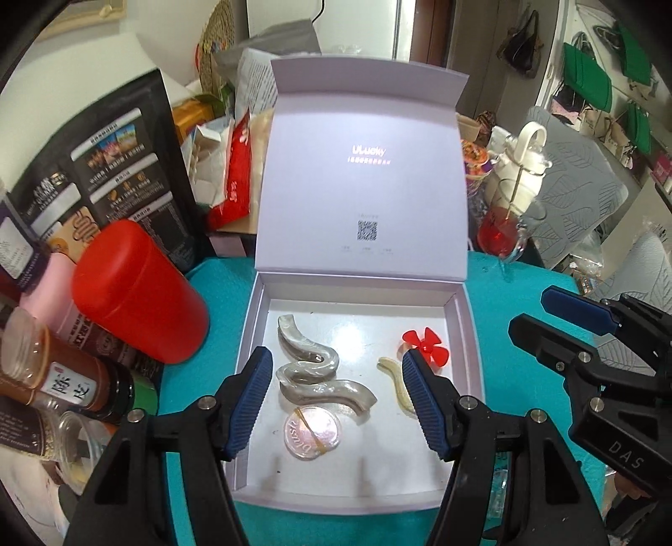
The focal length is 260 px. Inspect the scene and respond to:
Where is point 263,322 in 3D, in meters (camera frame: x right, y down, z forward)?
(-0.078, 0.041, 0.273)

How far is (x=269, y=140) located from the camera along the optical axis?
0.25 metres

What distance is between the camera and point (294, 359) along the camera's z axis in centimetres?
26.3

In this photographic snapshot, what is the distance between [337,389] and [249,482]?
0.14 meters

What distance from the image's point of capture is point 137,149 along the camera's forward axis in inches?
6.79

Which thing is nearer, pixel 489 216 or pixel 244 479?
pixel 244 479

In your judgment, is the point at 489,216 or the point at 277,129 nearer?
the point at 277,129

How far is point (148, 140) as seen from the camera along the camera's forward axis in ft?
0.57

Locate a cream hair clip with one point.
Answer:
[397,382]

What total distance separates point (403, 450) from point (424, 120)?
36.2 cm

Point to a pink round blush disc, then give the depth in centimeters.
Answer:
(311, 429), 21.5 centimeters

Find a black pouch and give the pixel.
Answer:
(114,168)

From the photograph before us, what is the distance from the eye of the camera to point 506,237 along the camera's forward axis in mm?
303

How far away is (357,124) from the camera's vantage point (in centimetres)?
24.8

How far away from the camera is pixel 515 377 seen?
0.811 feet

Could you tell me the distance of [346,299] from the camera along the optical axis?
0.29 meters

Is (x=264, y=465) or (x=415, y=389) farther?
(x=264, y=465)

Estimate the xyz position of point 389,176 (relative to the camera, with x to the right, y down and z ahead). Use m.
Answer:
(0.058, -0.113, 0.249)

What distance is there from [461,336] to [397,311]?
8.2cm

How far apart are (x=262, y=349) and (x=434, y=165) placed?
0.25 metres

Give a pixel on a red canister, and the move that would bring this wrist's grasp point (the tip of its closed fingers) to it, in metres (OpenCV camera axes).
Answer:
[139, 294], offset (-0.165, -0.026, 0.042)

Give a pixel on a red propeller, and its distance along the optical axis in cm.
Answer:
(426, 345), 24.8 cm

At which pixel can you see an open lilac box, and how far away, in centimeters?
(248, 336), 23.4 centimeters
